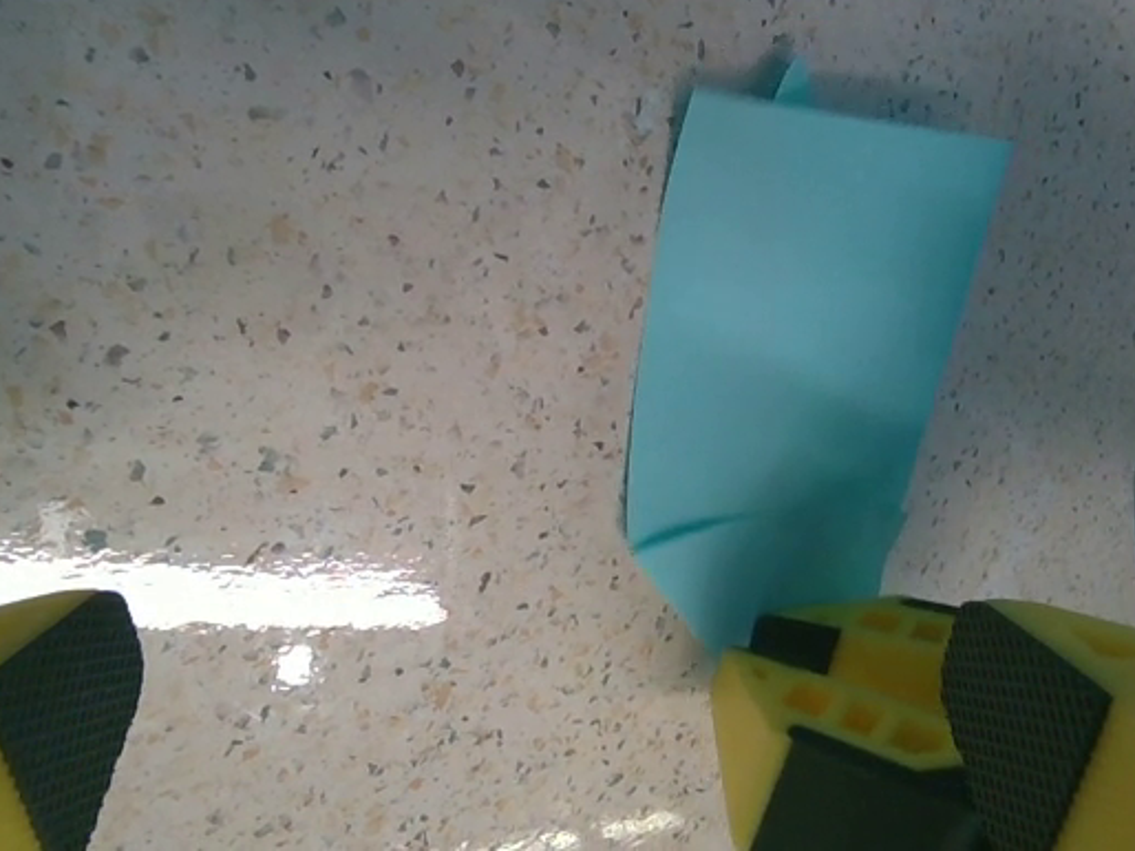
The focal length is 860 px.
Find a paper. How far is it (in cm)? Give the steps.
Pixel: (820, 244)
Edges: (699, 636), (852, 119)
Size in pixels = sqrt((852 - 699)^2 + (636 - 119)^2) = 539 px
Real size ≈ 13.0 cm
Distance from the camera = focal length * real size / size in pixels = 860 * 13.0 / 539 = 20.7 cm
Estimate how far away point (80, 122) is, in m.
0.113
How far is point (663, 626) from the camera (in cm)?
20.4
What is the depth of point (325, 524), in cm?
14.8
